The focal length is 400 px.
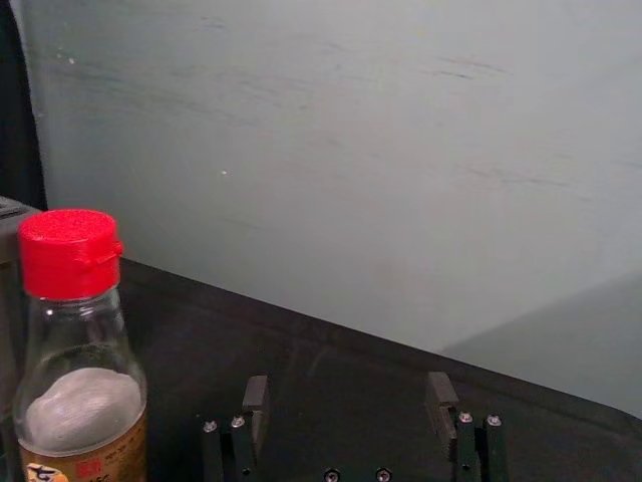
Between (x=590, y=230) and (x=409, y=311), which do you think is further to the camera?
(x=409, y=311)

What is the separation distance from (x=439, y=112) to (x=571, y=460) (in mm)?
478

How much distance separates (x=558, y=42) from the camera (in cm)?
53.9

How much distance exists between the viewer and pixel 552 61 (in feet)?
1.80

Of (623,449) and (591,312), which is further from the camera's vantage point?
(591,312)

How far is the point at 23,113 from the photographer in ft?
2.50

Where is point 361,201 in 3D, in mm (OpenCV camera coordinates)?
(73, -71, 694)

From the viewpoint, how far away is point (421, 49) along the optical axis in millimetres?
585

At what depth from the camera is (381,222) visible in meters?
0.70

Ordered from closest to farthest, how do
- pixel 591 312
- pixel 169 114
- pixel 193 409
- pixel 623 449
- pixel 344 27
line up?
pixel 193 409, pixel 623 449, pixel 344 27, pixel 591 312, pixel 169 114

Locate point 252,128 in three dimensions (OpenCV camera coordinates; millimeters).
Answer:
(-120, -201, 698)

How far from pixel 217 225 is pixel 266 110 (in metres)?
0.25

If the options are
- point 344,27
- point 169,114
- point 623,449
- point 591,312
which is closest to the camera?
point 623,449

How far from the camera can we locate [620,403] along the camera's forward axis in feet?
2.32

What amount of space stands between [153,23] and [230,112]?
0.20 m

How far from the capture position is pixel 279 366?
34.8 centimetres

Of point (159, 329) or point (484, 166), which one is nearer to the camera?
point (159, 329)

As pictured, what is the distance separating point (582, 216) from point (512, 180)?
0.12 metres

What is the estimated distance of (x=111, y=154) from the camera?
79.2 centimetres

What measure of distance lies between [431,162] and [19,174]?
0.81 meters

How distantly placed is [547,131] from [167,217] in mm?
700

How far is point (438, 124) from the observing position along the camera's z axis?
61.6cm

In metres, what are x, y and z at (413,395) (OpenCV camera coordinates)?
(0.081, 0.133, 0.341)
